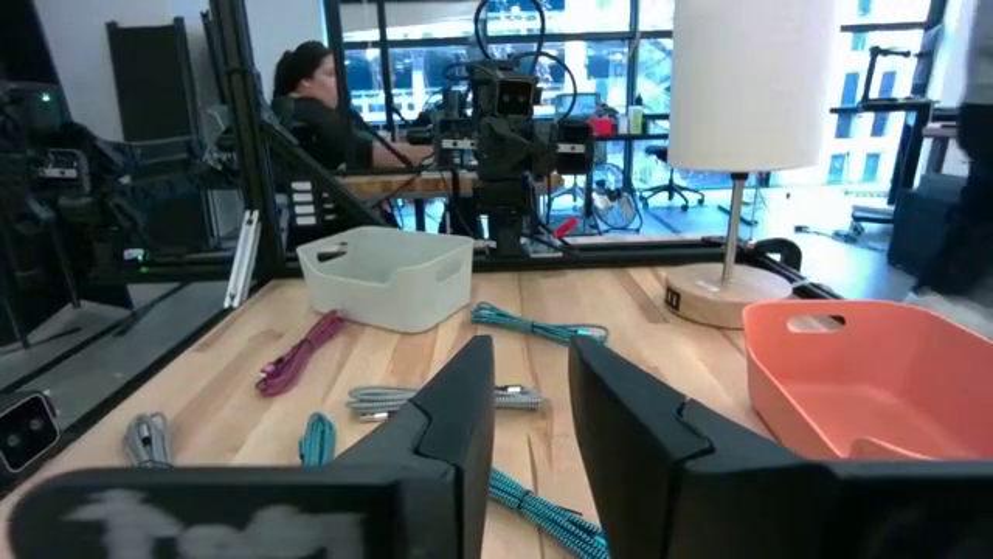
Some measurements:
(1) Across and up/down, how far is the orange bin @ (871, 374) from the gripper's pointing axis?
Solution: 29.8 centimetres right / 16.4 centimetres down
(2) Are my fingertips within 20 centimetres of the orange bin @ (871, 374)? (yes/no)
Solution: no
